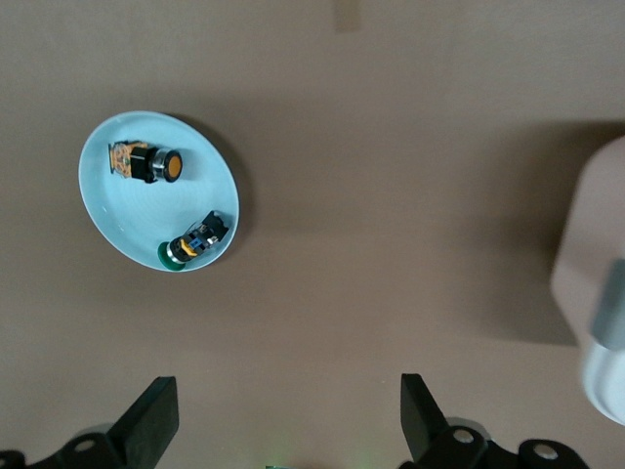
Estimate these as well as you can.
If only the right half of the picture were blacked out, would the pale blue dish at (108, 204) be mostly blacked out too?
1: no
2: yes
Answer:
1
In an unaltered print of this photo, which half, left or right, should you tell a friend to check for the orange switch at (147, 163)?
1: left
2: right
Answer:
1
